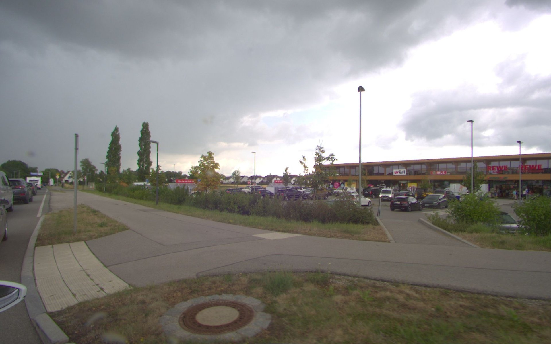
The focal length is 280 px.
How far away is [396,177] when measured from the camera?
65.9 meters

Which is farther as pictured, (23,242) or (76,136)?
(76,136)

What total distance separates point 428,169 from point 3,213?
7604 cm

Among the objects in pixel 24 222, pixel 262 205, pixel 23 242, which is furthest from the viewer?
pixel 262 205

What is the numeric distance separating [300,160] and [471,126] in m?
20.8

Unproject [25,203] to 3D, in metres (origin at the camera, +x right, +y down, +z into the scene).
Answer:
(-15.63, 1.60, 17.59)

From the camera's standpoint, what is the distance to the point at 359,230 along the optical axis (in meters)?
8.49

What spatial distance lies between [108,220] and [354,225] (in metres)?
8.82

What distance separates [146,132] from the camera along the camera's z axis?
76.5 metres

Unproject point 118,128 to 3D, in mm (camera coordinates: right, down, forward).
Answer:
(-40163, -11986, 71770)

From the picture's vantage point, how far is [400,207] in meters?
26.7

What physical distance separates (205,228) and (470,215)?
1056 cm

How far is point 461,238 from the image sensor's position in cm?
757

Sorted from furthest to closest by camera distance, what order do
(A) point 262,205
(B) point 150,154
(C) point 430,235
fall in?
(B) point 150,154, (A) point 262,205, (C) point 430,235

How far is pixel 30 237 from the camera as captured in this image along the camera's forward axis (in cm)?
740

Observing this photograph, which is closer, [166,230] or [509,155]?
[166,230]

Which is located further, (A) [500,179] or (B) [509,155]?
(B) [509,155]

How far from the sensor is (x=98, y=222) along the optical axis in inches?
371

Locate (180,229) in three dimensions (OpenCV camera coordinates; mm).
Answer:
(-2881, 1521, 8527)

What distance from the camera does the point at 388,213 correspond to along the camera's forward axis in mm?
25689

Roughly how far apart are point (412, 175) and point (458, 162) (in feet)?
36.7

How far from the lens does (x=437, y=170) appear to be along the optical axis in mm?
66948

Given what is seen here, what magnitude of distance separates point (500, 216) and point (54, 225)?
50.6ft
